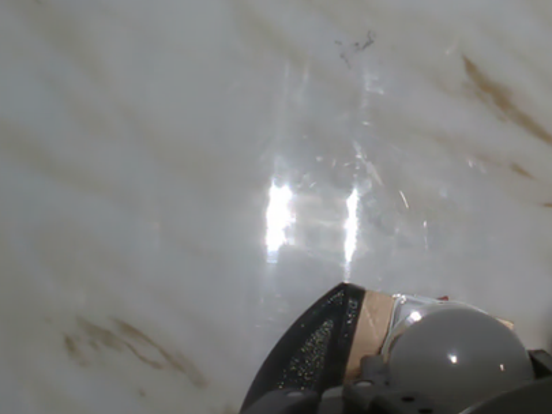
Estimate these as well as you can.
I need to know: is the spot at pixel (334, 196) nearer the camera than the black clamp at pixel (311, 345) is? Return a boolean.
Answer:
false
Let me know the depth of the spot at pixel (60, 51). A rough figure will do. Tell me briefly.
Answer:
The depth of the spot at pixel (60, 51) is 34 centimeters.
Does the camera see the spot at pixel (466, 0) from a shorter distance than the wooden block at pixel (379, 326)? Return a boolean.
Answer:
false
Please report the distance between the lens and the spot at pixel (451, 263). A rough figure will do. Use a full sentence.
Answer:
From the viewpoint of this photo, the spot at pixel (451, 263) is 31 centimeters away.
What distance is the spot at pixel (6, 354) from the camera at? A rough figure will do. Use a full sentence.
Answer:
In camera coordinates, the spot at pixel (6, 354) has a depth of 32 centimeters.
Distance of the spot at pixel (201, 217) from the lens? A rough figure will do. Use a full sentence.
Answer:
The photo places the spot at pixel (201, 217) at a depth of 32 centimeters.
